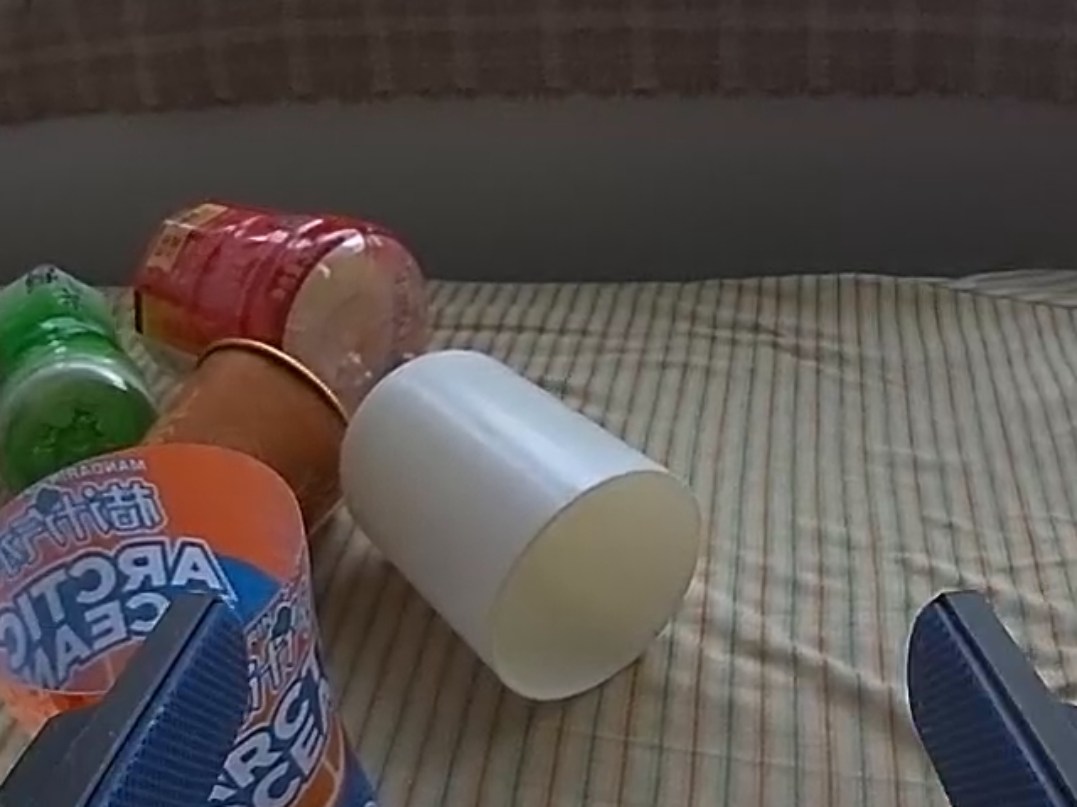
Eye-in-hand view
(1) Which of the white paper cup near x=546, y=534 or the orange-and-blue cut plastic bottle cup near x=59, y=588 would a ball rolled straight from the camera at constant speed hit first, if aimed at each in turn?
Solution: the orange-and-blue cut plastic bottle cup
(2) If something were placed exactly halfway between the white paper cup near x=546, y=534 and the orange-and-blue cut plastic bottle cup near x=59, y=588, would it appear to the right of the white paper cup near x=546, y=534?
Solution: no
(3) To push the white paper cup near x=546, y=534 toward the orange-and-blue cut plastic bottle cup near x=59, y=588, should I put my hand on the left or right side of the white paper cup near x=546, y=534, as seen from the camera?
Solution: right
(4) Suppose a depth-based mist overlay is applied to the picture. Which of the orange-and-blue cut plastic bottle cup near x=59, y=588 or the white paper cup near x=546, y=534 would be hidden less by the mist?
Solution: the orange-and-blue cut plastic bottle cup
